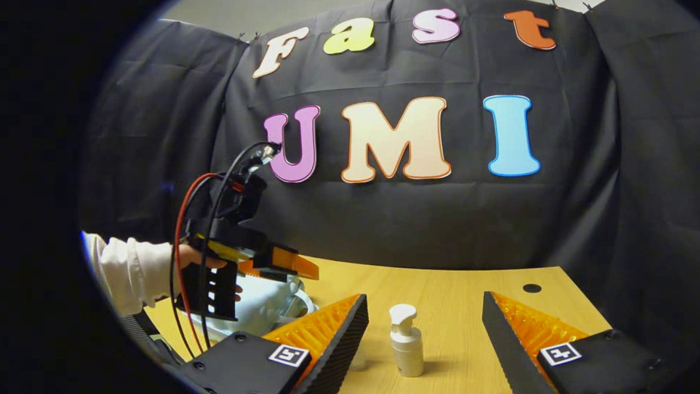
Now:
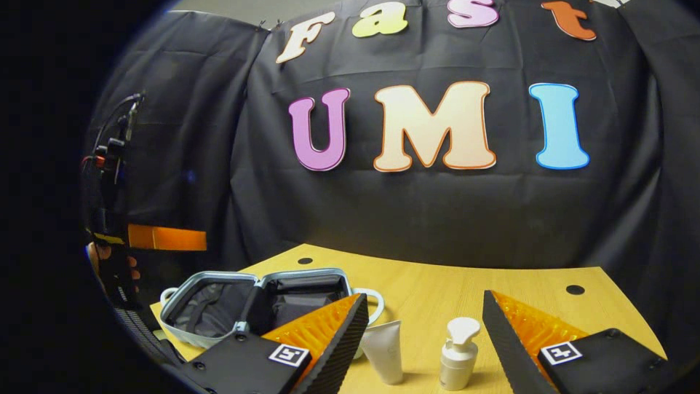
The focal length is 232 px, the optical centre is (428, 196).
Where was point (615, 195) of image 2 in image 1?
[570, 198]
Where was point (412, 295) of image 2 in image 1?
[377, 295]
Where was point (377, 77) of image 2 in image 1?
[344, 94]
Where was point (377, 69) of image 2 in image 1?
[345, 86]
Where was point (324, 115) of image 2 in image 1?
[297, 130]
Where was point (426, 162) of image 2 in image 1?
[388, 173]
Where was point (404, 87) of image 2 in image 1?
[368, 103]
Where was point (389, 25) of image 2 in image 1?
[357, 42]
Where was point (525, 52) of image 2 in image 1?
[482, 66]
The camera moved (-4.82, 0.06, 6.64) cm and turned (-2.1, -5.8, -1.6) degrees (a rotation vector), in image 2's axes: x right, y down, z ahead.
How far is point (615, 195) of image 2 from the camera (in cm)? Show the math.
In image 1: (570, 198)
Lens distortion: too large to triangulate
Depth ≈ 57.0 cm
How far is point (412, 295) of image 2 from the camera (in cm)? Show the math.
In image 1: (377, 295)
Lens distortion: too large to triangulate
Depth ≈ 55.6 cm
